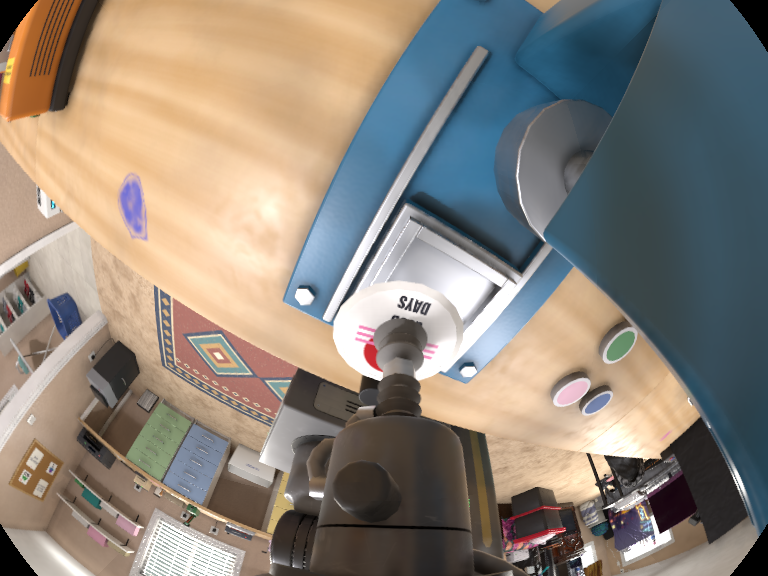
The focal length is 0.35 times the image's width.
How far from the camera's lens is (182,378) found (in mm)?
1672

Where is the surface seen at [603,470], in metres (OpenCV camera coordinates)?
(3.239, 2.693, 2.408)

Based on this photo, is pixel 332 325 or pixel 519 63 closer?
pixel 519 63

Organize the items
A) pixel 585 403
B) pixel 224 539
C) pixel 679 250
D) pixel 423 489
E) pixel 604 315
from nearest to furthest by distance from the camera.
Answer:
pixel 679 250, pixel 423 489, pixel 604 315, pixel 585 403, pixel 224 539

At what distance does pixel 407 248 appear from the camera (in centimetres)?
15.0

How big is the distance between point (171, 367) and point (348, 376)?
220.8 centimetres

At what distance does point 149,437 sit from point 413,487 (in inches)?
115.40

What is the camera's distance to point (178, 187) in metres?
0.171

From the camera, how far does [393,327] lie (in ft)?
0.379

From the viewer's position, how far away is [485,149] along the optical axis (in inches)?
5.46

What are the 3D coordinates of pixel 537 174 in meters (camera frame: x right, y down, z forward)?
(0.052, -0.038, 0.076)

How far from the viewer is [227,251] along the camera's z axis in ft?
0.650

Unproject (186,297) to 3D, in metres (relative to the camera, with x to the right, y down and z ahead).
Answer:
(-0.201, 0.010, 0.226)

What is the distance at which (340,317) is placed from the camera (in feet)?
0.387

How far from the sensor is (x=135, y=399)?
2042 millimetres

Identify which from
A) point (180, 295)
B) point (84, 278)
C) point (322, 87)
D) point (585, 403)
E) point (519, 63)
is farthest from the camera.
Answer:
point (84, 278)

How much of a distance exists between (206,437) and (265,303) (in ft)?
8.774

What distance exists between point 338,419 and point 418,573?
1.167 feet

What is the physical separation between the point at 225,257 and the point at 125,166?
0.509 ft

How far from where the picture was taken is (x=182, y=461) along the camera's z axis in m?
1.594

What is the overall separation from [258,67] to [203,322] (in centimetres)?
158.9

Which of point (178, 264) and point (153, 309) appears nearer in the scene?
point (178, 264)
